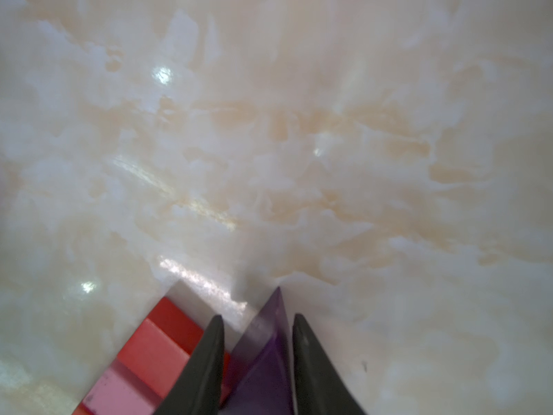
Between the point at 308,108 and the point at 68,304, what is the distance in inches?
5.94

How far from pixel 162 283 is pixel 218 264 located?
31 millimetres

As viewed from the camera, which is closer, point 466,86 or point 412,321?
point 466,86

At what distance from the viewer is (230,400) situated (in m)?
0.09

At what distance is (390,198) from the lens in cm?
9.5

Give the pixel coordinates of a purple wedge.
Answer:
(266, 359)

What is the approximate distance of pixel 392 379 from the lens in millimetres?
112

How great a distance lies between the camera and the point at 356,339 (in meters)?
0.11

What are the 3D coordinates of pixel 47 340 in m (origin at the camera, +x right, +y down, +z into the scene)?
(-0.128, 0.069, 0.121)

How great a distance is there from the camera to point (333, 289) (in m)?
0.10

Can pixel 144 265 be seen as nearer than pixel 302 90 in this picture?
No

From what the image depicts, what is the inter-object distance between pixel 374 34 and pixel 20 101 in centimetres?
15.1

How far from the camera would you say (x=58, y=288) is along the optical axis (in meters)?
0.11

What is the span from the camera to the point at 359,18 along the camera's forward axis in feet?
0.27

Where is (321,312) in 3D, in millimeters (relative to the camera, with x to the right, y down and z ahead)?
(20, 43, 107)

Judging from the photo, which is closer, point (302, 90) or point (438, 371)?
point (302, 90)

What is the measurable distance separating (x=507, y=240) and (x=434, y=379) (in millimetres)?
63

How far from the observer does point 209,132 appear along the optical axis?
0.303 ft
